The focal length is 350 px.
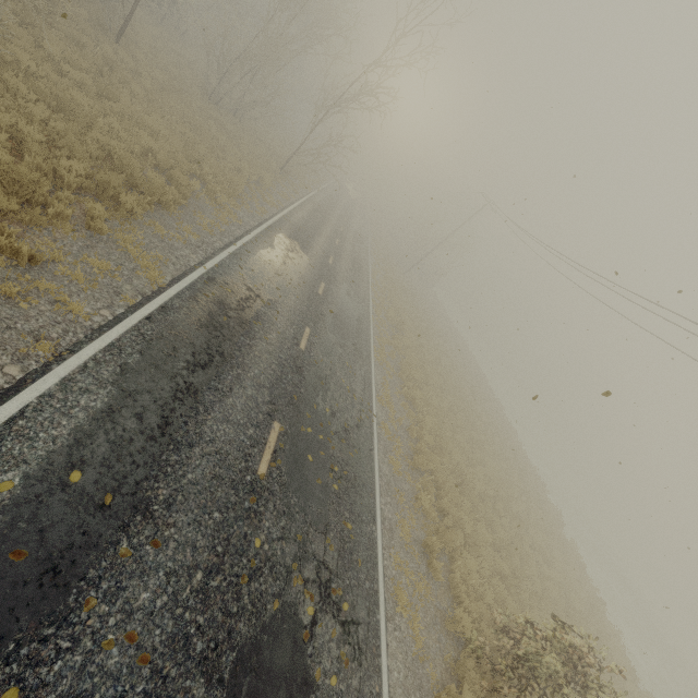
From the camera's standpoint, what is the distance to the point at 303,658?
5.22m

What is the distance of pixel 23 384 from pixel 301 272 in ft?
37.8

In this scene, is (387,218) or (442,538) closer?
(442,538)

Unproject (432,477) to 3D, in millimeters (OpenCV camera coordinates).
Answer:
(2955, 4538, 12359)

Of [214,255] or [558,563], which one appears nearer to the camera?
[214,255]

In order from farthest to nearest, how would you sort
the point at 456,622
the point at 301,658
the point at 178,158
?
the point at 178,158, the point at 456,622, the point at 301,658

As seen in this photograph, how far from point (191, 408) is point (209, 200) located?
1002 cm

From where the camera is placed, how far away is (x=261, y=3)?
3092cm

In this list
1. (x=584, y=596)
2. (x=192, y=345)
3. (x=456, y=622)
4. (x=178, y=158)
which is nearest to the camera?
(x=192, y=345)

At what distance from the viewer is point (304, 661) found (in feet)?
17.1

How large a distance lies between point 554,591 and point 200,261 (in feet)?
60.6

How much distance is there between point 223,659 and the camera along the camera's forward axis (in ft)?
14.5

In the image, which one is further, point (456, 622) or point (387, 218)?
point (387, 218)

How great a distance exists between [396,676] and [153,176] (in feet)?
44.5

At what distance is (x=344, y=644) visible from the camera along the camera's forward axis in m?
5.91

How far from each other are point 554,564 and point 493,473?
4873 mm

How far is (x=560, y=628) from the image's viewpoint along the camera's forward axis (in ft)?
27.1

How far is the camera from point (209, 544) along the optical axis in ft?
17.0

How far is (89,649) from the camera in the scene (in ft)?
11.9

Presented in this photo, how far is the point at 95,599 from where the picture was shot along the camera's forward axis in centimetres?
387

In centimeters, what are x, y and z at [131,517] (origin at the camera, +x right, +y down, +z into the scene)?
(-290, 224, 464)

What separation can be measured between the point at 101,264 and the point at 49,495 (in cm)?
484

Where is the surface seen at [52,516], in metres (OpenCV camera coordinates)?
(-3.46, 1.95, 4.07)
